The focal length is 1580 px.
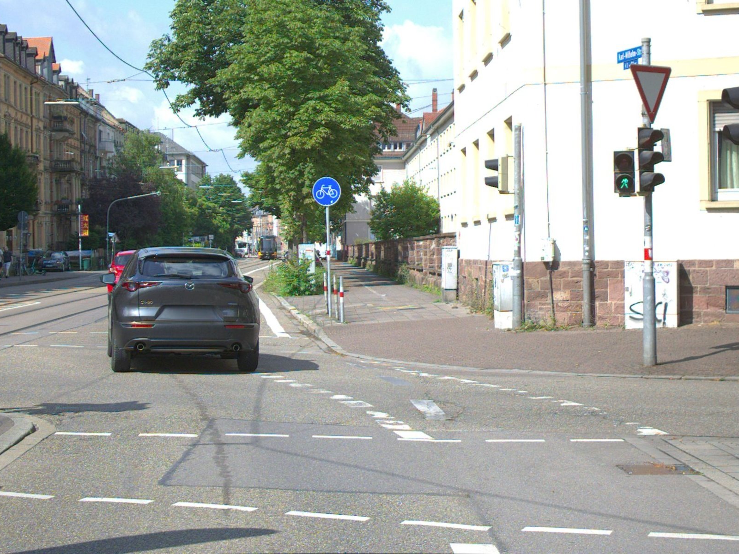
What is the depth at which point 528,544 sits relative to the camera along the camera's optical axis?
8515 mm

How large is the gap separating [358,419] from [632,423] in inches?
96.1

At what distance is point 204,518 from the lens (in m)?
9.05

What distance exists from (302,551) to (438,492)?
230cm

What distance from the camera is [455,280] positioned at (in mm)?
41420

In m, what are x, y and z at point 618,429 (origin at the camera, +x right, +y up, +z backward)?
(2.14, -1.31, -13.67)

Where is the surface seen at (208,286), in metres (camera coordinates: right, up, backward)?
(-1.87, -0.10, -18.35)

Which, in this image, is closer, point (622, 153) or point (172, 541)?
point (172, 541)

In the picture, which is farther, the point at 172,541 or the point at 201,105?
the point at 201,105

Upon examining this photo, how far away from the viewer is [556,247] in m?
24.9

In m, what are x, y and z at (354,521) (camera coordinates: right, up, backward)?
(-0.08, -1.40, -9.10)

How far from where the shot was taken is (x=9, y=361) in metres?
20.6

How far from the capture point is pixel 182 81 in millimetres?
62297

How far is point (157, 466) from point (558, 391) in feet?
22.4

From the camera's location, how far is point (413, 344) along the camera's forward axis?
25.1 meters

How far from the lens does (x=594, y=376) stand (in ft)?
65.1

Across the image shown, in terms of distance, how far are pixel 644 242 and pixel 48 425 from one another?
43.9ft

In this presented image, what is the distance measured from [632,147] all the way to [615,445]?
12.5 m

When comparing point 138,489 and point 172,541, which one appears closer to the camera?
point 172,541

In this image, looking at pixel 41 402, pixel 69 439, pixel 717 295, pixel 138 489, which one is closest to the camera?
pixel 138 489

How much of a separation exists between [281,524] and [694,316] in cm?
1623

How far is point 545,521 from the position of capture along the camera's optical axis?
924cm

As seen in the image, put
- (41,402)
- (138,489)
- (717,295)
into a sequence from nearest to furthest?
(138,489) → (41,402) → (717,295)
